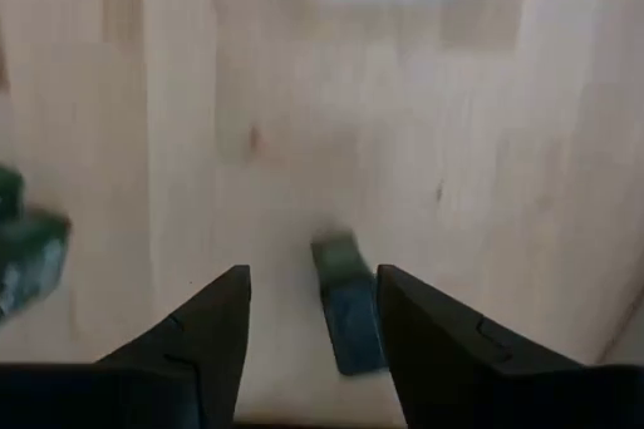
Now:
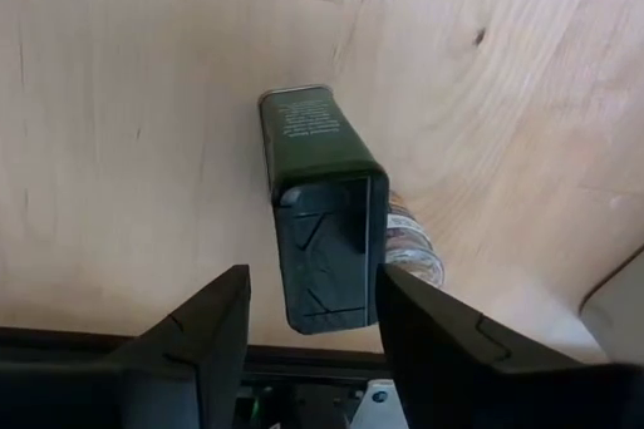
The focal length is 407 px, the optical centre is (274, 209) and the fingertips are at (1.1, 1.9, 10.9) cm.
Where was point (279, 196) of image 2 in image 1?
[326, 290]
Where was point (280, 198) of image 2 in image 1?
[326, 291]
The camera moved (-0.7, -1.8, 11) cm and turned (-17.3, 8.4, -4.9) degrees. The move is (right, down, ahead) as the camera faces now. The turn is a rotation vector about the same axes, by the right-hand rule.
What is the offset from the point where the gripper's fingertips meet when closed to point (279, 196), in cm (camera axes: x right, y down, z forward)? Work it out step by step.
Match in image 1: (326, 290)
Lens distortion: small, but there's too little parallax to triangulate reliably
Depth ≈ 10.3 cm
Right of the camera = (x - centre x) · depth / focal length = (279 - 274) · 10.3 / 407 = 0.1 cm
Down from the camera = (y - centre y) · depth / focal length = (196 - 209) · 10.3 / 407 = -0.3 cm
Offset = (right, down, depth) - fingertips = (0.1, -0.3, 10.3) - (1.1, 1.9, 10.9) = (-1.0, -2.2, -0.6) cm
Between the fingers? no
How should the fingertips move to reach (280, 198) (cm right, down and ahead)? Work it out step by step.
Match in image 1: (326, 291)
Lens distortion: small
Corrected for the turn = (326, 291) rotated by (17.3, -8.4, 4.9) degrees = (264, 168)
Parallax in y = 168 - 198 = -30 px
Pixels from centre = 168 - 209 = -41 px
Depth = (focal length · move down - pixels from centre · move ahead) / parallax = (407 · (-1.8) - (-41) · 11) / (-30) = (-732.6 - (-451)) / (-30) = -281.6 / (-30) = 9.4 cm
Right of the camera = (x - centre x) · depth / focal length = (280 - 274) · 9.4 / 407 = 0.1 cm
Down from the camera = (y - centre y) · depth / focal length = (198 - 209) · 9.4 / 407 = -0.3 cm
Offset = (right, down, depth) - fingertips = (0.1, -0.3, 9.4) - (1.1, 1.9, 10.9) = (-1.0, -2.2, -1.5) cm
Between the fingers? no
